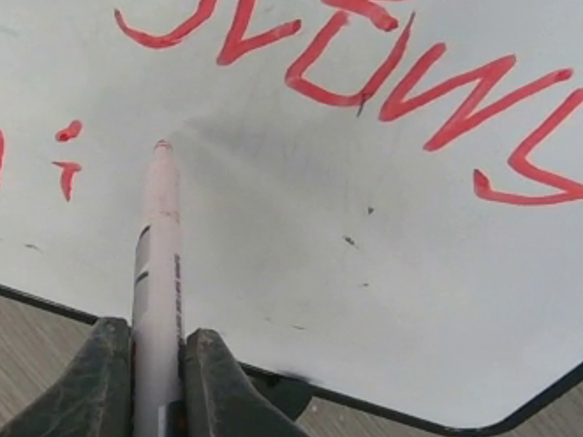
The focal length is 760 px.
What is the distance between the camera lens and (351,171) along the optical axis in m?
0.20

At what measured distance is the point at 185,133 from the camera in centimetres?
19.6

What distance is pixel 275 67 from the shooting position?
0.585 ft

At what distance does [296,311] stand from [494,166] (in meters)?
0.08

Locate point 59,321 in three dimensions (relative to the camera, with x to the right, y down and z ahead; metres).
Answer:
(-0.091, 0.040, 0.288)

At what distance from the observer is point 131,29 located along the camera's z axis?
0.17 metres

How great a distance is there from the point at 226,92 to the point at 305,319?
0.09 meters

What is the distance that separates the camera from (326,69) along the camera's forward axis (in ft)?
0.58

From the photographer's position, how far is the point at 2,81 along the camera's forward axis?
0.19m

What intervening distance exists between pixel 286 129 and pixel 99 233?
7.3cm

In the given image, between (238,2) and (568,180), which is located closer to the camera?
(238,2)

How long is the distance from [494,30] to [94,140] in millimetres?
101

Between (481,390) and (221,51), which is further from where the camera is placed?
(481,390)

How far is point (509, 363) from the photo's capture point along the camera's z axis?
0.833 ft

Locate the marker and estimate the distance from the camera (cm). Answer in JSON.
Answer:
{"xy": [155, 259], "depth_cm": 15.1}

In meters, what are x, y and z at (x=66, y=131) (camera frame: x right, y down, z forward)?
(-0.060, -0.023, 0.199)

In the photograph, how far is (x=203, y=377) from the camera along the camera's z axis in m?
0.11
